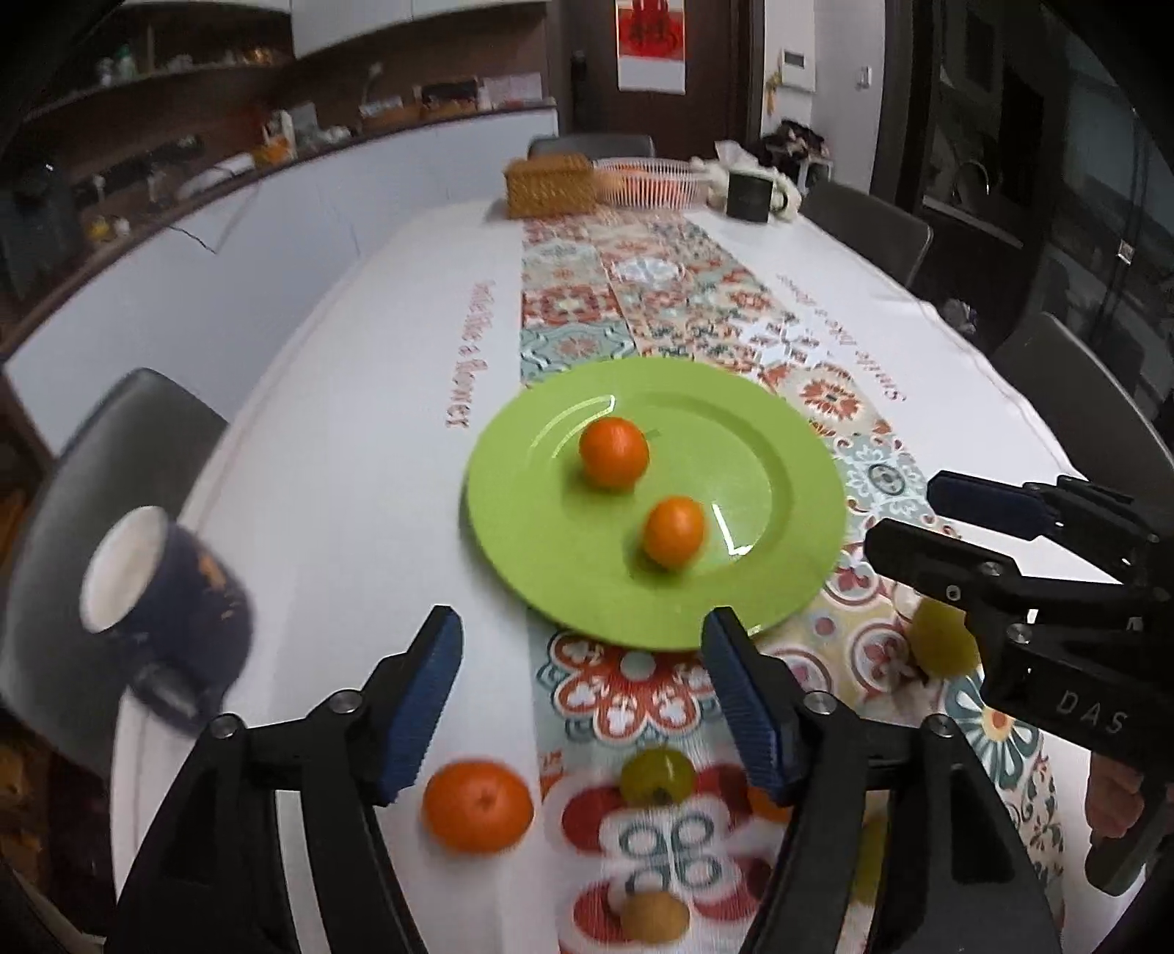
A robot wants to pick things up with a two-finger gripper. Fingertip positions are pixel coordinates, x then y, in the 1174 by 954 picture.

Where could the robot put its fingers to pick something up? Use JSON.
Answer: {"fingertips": [[641, 729], [666, 831]]}

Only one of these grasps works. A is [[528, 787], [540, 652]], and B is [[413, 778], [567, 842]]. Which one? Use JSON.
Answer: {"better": "B", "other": "finger_hits_object"}

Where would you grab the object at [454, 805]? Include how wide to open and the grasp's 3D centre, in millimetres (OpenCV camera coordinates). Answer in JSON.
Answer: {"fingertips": [[483, 878], [490, 740]], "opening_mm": 62, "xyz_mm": [-38, 124, 146]}

